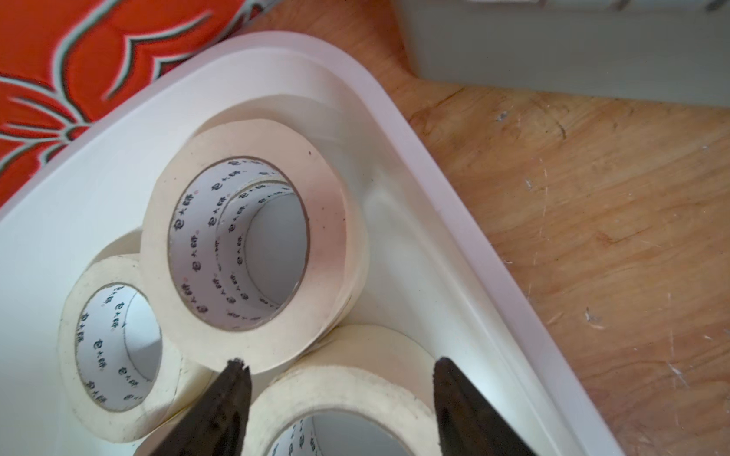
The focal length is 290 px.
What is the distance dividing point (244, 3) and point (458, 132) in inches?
8.61

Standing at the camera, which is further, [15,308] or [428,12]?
[15,308]

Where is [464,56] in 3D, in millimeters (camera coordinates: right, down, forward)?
(51, -84, 153)

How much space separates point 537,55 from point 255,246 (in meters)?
0.20

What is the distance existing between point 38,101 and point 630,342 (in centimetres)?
46.4

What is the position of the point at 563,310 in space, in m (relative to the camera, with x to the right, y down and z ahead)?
(0.113, 0.044, 0.183)

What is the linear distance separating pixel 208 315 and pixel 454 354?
14.6 cm

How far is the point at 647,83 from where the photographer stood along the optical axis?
14.8 cm

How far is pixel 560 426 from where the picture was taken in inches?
4.13

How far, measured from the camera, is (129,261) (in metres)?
0.20

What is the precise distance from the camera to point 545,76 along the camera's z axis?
0.16 metres

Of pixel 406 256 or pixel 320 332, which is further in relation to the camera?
pixel 406 256

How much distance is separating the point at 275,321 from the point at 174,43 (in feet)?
0.86

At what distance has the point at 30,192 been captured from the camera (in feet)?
0.52

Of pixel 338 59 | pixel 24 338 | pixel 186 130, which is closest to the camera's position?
pixel 338 59

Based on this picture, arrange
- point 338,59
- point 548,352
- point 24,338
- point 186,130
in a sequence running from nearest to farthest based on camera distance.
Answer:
1. point 548,352
2. point 338,59
3. point 186,130
4. point 24,338

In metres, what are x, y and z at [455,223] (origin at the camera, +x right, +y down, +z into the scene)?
(0.031, -0.002, 0.106)

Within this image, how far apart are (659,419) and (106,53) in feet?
1.45

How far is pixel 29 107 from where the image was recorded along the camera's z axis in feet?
0.74

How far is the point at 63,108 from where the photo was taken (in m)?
0.24

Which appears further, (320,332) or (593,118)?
(593,118)

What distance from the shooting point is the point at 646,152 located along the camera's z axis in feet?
0.59

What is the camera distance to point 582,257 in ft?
0.60
